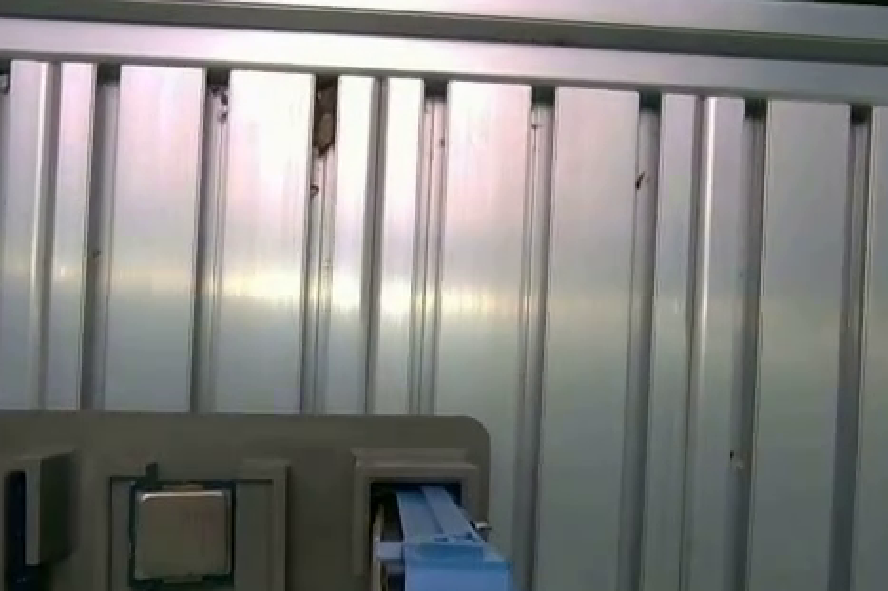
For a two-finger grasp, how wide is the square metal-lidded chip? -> approximately 1.3 in
